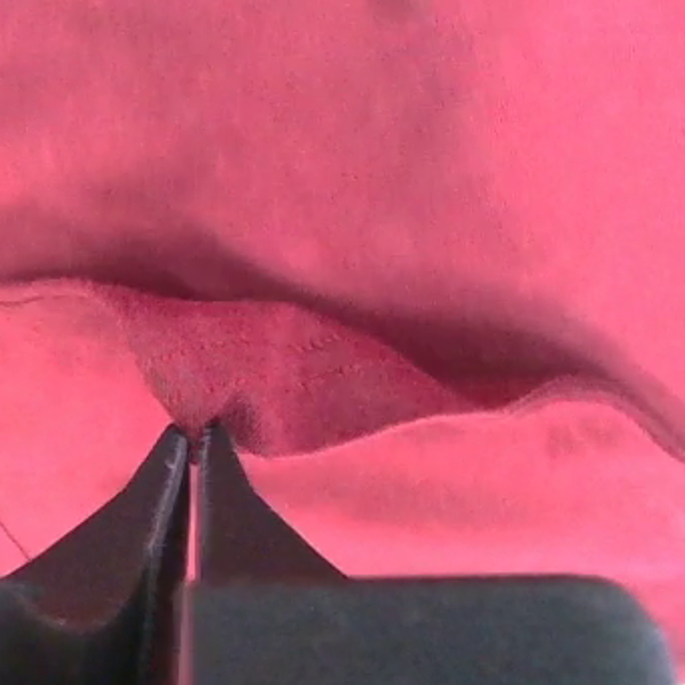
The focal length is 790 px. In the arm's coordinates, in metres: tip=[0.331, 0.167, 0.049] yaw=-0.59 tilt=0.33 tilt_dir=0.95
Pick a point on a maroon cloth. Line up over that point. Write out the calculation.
Maroon cloth: pixel (432, 167)
Where the gripper would land: (195, 407)
Error right in the image ≈ 0.048 m
Error up in the image ≈ 0.041 m
Image right, in the arm's axes = (cos(yaw), sin(yaw)) = (cos(-0.59), sin(-0.59)) = (0.831, -0.556)
Image up, in the arm's axes = (-sin(yaw), cos(yaw)) = (0.556, 0.831)
Move = error right × image right + error up × image up = 0.048 × (0.831, -0.556) + 0.041 × (0.556, 0.831) = (0.063, 0.007) m
Goal = tip + move = (0.331, 0.167) + (0.063, 0.007) = (0.394, 0.174) m
Length of the move = √(0.063² + 0.007²) = 0.063 m
Lined up already (within 0.02 m)? 0.063 ≥ 0.02, so no
